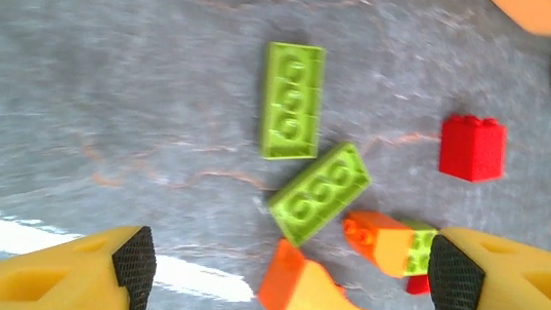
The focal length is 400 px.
1. If columns are counted from the image's left edge, is the green brick at x=331, y=183's column number minus the red lego at x=472, y=147's positive or negative?
negative
2. In a left-right mirrored copy of the photo, which side of the green brick at x=331, y=183 is the green lego at x=422, y=233 on, left or right?
left
3. Suppose the image is cut in two down the middle and only the right piece is saved. Is the green lego at x=422, y=233 in the saved piece?
yes
4. Working up from the photo's lower edge, would the green brick at x=331, y=183 be met sooner than the green lego at x=422, y=233?
no
